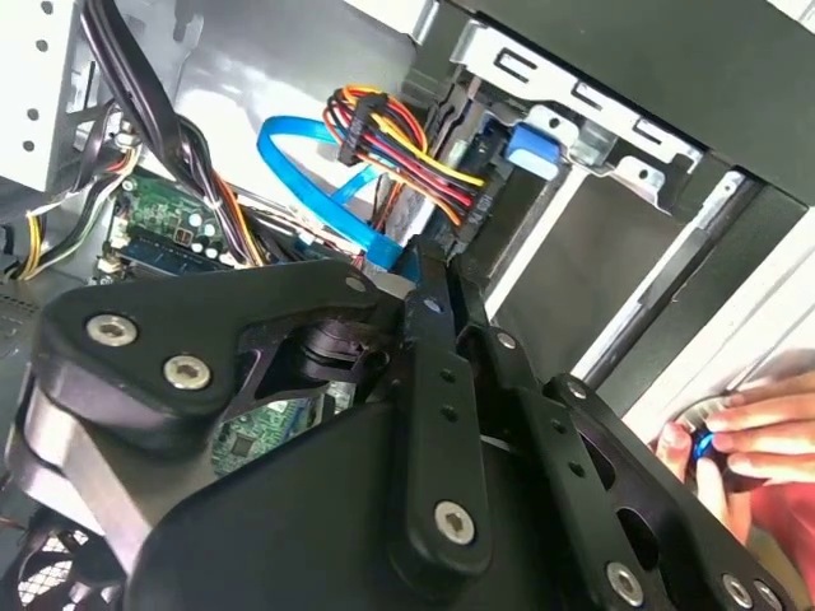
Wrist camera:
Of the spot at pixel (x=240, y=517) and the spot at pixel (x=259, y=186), the spot at pixel (x=259, y=186) is lower.
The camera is 32 centimeters above the table.
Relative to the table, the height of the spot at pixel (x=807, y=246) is 0 centimeters.
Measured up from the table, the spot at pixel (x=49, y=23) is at 16 centimeters.
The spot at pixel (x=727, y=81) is 17 centimeters above the table.
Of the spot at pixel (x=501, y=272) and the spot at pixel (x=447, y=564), the spot at pixel (x=447, y=564) is higher.
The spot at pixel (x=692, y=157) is 17 centimeters above the table.
